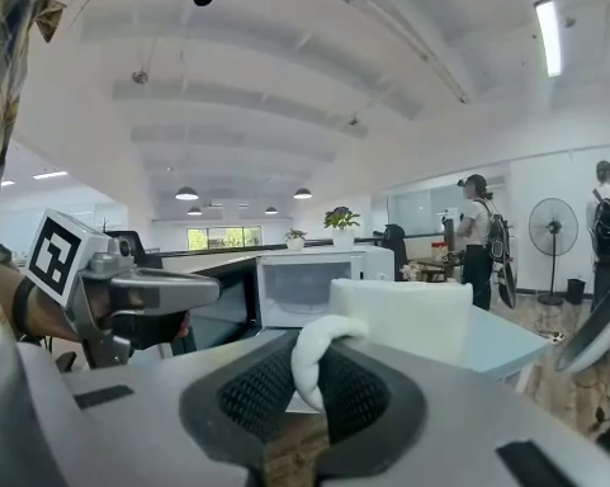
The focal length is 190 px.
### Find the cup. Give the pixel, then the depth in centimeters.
(400,313), 10 cm

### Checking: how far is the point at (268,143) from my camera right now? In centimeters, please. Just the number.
461

